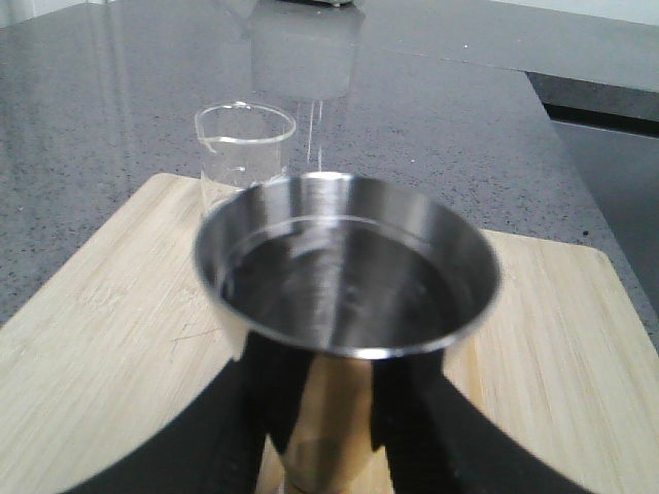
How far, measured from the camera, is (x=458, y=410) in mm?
83

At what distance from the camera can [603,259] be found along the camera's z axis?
29.6cm

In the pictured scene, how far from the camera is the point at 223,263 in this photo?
0.297 feet

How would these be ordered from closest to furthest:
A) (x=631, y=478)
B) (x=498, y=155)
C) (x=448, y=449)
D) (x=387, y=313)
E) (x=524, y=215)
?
(x=448, y=449)
(x=387, y=313)
(x=631, y=478)
(x=524, y=215)
(x=498, y=155)

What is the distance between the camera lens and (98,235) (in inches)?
10.37

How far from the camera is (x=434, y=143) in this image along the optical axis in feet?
1.508

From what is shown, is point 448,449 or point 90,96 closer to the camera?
point 448,449

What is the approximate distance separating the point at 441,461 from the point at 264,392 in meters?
0.029

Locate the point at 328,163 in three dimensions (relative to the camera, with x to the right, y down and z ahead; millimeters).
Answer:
(-1, -50, 402)

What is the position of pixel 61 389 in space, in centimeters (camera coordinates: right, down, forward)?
(-9.8, 5.9, 18.6)

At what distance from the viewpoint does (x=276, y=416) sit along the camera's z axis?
8.6 centimetres

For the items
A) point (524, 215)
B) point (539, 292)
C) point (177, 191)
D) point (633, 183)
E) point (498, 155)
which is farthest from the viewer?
point (633, 183)

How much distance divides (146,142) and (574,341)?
323mm

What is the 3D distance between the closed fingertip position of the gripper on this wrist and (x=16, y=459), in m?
0.118

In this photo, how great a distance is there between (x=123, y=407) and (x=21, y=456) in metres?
0.033

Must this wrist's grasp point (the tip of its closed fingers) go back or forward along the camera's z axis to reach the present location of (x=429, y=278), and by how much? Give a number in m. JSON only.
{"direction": "back", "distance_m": 0.018}

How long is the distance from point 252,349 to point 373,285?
0.039 m

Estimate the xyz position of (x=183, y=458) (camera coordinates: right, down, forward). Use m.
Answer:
(-0.019, 0.031, 0.067)

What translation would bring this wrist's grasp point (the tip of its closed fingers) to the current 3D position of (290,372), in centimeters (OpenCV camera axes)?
(-0.5, -1.2, -4.4)

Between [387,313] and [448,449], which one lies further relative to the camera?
[387,313]

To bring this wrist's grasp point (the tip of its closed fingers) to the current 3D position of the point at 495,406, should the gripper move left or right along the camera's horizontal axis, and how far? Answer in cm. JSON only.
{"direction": "right", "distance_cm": 6.7}

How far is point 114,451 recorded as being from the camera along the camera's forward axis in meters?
0.170

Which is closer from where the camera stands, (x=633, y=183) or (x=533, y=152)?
(x=533, y=152)

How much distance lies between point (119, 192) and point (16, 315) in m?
0.133

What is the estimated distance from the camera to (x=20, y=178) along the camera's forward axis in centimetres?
33.2

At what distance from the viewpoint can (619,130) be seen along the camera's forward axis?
2.348ft

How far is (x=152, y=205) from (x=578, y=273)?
9.54 inches
